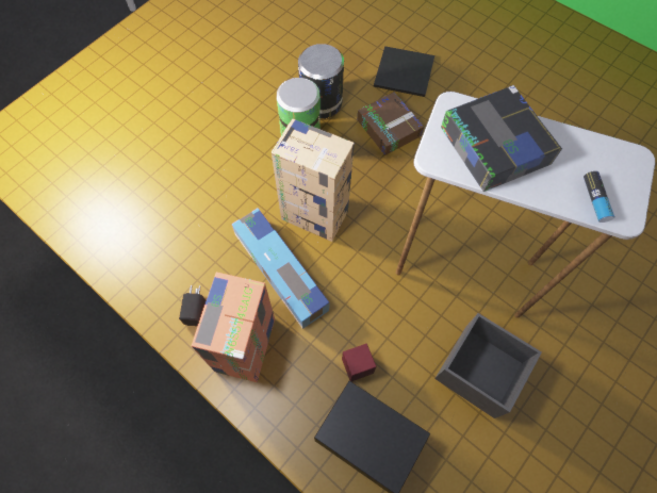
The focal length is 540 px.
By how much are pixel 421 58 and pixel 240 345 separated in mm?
651

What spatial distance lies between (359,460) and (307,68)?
0.578 metres

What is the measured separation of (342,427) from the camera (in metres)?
0.682

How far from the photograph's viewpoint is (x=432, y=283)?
2.696ft

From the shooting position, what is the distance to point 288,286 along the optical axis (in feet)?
2.542

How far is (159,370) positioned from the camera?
5.115 feet

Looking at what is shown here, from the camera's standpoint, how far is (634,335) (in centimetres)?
79.4

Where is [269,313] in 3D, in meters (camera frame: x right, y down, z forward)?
(-0.081, 0.092, 0.741)

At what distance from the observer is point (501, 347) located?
2.534 feet

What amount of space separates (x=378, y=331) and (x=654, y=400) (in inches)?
14.93

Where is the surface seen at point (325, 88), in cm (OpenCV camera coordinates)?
(-0.6, -25.5, 86.8)

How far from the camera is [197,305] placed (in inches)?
30.17

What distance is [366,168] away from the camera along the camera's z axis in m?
0.903

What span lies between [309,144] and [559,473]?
533 mm

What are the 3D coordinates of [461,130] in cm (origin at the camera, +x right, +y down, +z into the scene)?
(13.1, -11.5, 53.6)

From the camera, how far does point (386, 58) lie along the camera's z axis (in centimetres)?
99.4
